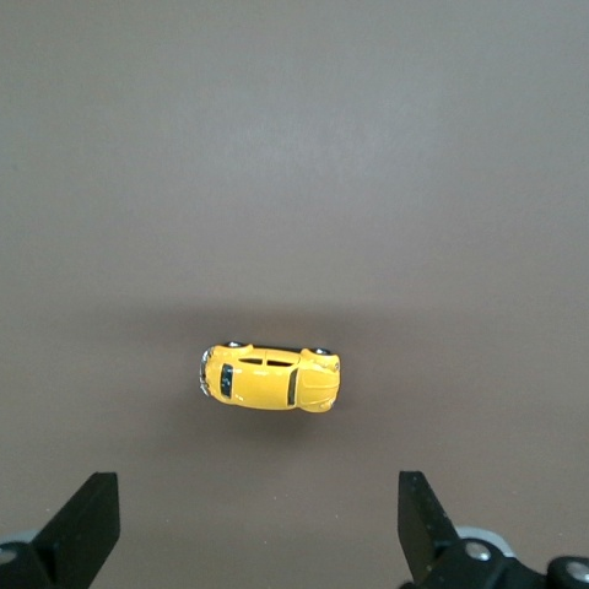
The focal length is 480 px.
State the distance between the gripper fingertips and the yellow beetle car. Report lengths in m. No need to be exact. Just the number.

0.19

